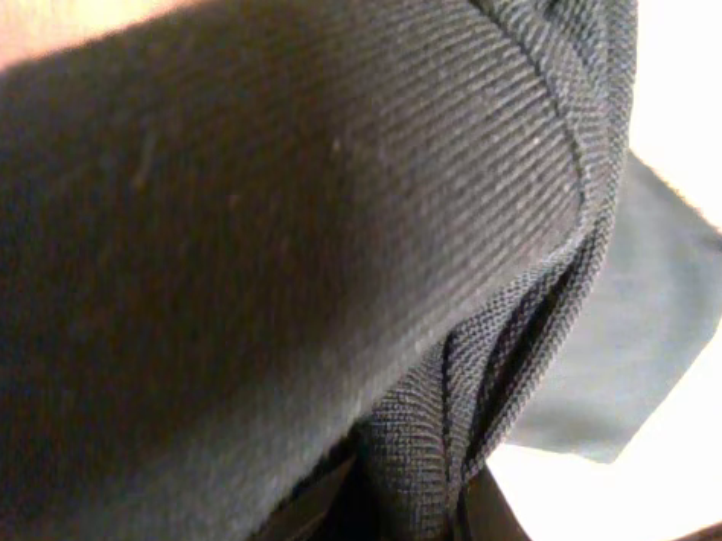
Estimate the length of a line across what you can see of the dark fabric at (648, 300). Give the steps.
True size ≈ 18.3 cm
Endpoints: (582, 454), (688, 208)
Size in the image = √((688 − 582)² + (454 − 208)²) = 268 px
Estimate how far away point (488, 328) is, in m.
0.07
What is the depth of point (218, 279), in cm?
4.7
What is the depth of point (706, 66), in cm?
25.5
